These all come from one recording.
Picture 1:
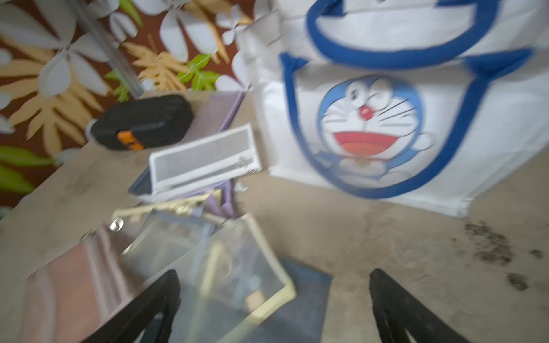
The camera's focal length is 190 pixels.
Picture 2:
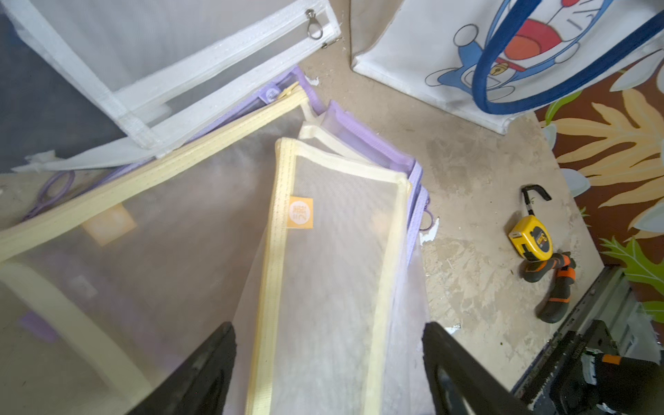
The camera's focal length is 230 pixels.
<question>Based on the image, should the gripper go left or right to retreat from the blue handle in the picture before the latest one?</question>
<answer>left</answer>
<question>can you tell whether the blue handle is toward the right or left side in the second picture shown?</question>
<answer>right</answer>
